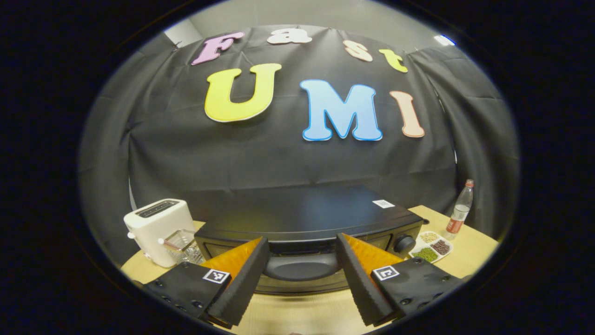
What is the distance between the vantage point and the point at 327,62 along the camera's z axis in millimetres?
549

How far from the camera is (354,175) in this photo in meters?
0.578

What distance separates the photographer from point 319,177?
0.571 meters

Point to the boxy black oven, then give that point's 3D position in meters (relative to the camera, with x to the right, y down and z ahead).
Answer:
(307,224), at (0.013, 0.086, 0.200)

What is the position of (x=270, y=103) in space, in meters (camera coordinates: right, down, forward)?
(-0.108, -0.308, 0.535)

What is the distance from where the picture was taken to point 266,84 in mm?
521

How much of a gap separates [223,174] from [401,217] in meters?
0.579

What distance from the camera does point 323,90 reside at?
0.556 meters

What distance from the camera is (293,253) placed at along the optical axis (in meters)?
0.157

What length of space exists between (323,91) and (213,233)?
2.181 feet

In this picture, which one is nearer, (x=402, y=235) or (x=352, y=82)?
(x=402, y=235)

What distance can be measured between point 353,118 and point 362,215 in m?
0.508

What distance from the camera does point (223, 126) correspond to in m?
0.514

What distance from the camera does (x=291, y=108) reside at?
1.789 ft

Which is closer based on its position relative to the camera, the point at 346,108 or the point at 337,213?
the point at 337,213

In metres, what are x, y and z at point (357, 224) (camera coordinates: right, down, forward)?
(0.085, 0.086, 0.186)

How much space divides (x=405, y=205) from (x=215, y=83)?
1.133 meters

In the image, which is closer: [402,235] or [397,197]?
[402,235]
